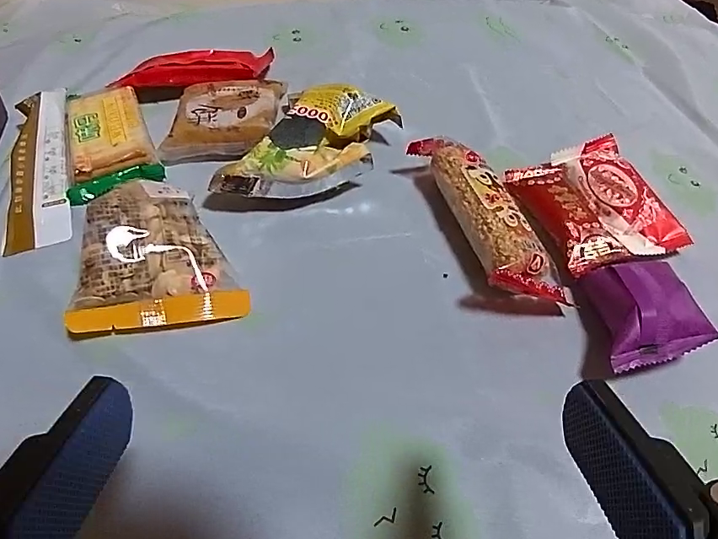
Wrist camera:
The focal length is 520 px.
direction to move the pale blue cloth seen at (x=433, y=60) to reach the red packet seen at (x=600, y=203), left or right: right
Left/right direction to push the purple packet seen at (x=650, y=313) to the sesame bar: left.
From the peanut bag seen at (x=149, y=253), the spot where the sesame bar seen at (x=480, y=219) is lies, in the camera's frame, 14.4 cm to the right, 1.5 cm up and 1.7 cm forward.
For the red packet seen at (x=600, y=203) versus the purple packet seen at (x=650, y=313) in the camera frame, the vertical direction is up.
In this shot, the vertical image direction of the pale blue cloth seen at (x=433, y=60) with respect to the sesame bar is up.
